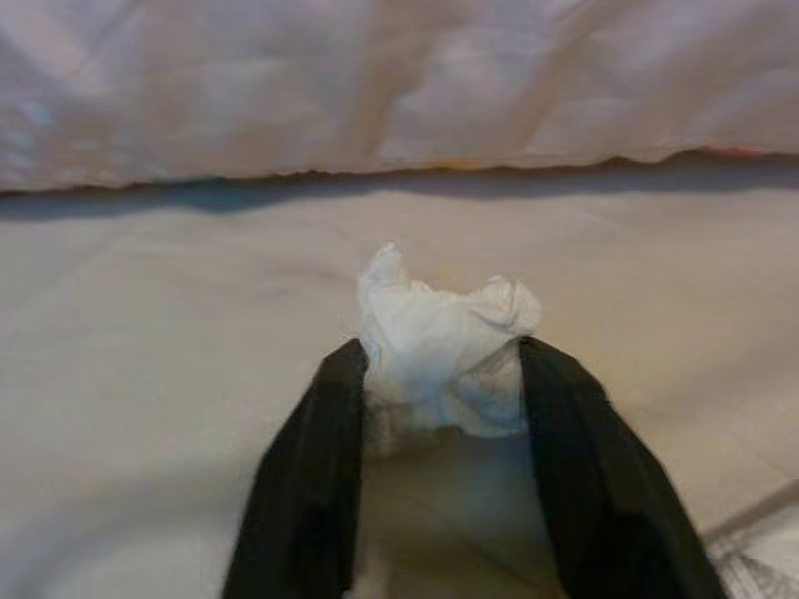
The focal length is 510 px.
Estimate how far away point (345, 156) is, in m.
0.147
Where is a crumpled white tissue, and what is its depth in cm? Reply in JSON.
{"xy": [441, 326], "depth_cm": 9.4}
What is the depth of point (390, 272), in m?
0.107
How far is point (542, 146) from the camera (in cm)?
14.1
